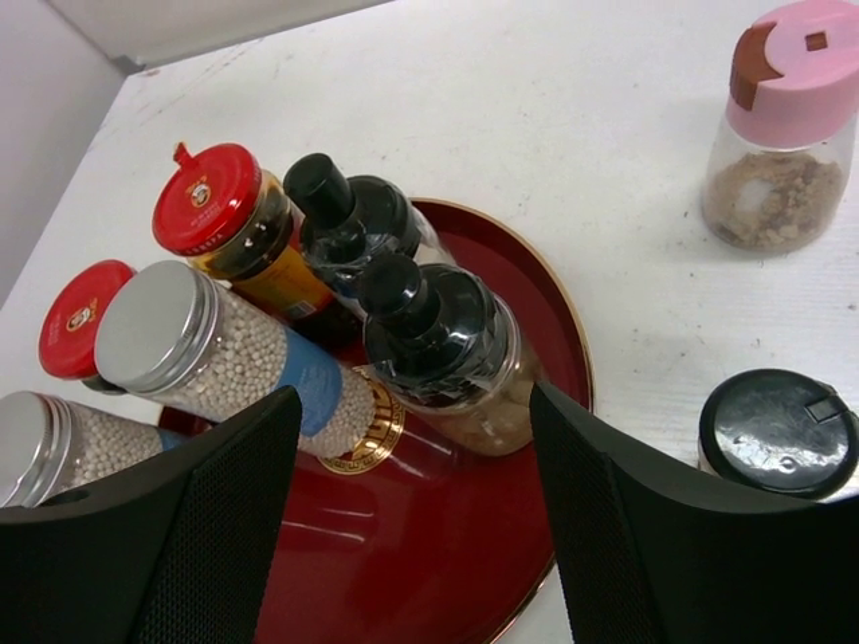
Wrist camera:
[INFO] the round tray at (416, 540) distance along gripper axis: 1.6 centimetres.
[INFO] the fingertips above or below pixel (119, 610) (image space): Above.
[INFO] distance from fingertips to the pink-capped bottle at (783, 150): 19.2 centimetres.
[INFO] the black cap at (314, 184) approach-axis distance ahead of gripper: 10.5 centimetres.
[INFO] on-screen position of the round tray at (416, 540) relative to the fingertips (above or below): Below.
